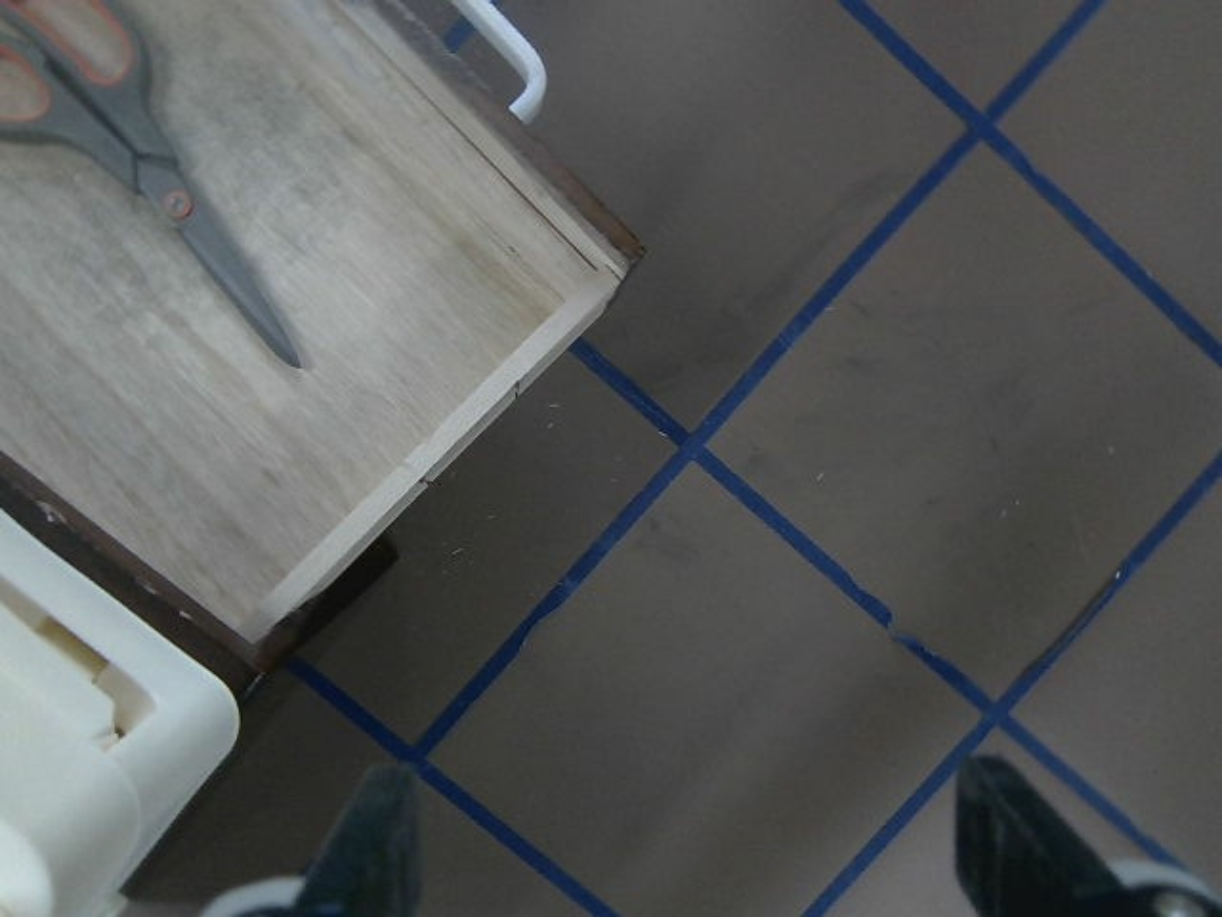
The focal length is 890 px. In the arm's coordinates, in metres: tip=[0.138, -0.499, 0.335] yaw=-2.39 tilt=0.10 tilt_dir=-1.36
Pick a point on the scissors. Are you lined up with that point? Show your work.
Scissors: pixel (73, 86)
Where the gripper would land: (611, 555)
Error right in the picture ≈ -0.219 m
Error up in the picture ≈ 0.213 m
Picture right, in the arm's axes = (cos(yaw), sin(yaw)) = (cos(-2.39), sin(-2.39)) = (-0.731, -0.683)
Picture up, in the arm's axes = (-sin(yaw), cos(yaw)) = (0.683, -0.731)
Move = error right × picture right + error up × picture up = -0.219 × (-0.731, -0.683) + 0.213 × (0.683, -0.731) = (0.306, -0.006) m
New position = tip + move = (0.138, -0.499) + (0.306, -0.006) = (0.444, -0.505) m
Distance to move = √(0.306² + (-0.006)²) = 0.306 m
Lined up (within 0.02 m)? 0.306 ≥ 0.02, so no
